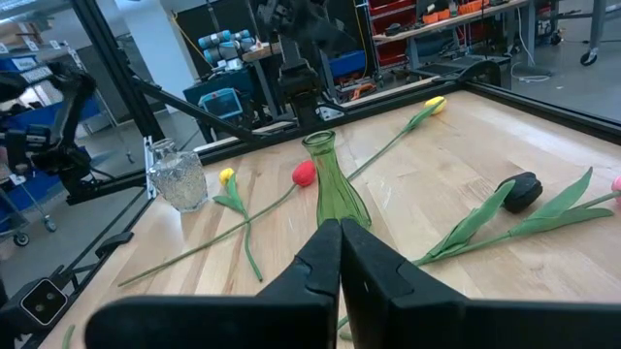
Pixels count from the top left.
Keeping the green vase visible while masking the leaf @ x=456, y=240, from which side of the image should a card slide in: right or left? Right
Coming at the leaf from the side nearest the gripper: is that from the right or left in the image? Left
